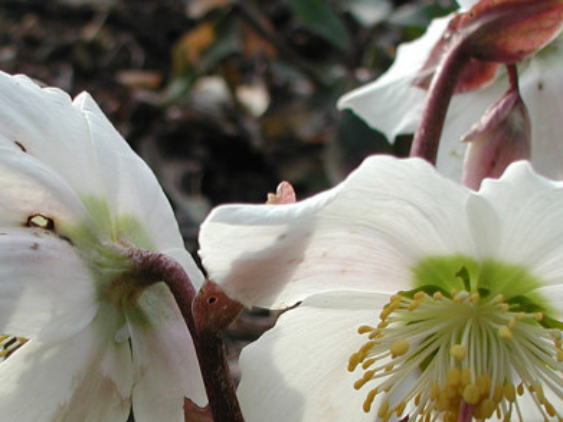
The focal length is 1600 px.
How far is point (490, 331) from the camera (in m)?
0.205
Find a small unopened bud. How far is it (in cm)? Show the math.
Pixel: (497, 140)
Edge pixels: (468, 187), (520, 95)
Apparent span = sqrt((520 - 468)**2 + (187 - 95)**2) = 106 px
Actual span ~ 1.4 cm
Depth = focal length * actual span / apparent span = 1600 * 1.4 / 106 = 21.1 cm
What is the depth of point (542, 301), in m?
0.201
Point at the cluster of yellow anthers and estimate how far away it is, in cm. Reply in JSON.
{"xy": [467, 367], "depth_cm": 20.4}
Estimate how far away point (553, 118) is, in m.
0.239
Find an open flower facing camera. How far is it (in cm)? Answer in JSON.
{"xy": [494, 343], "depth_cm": 20.5}
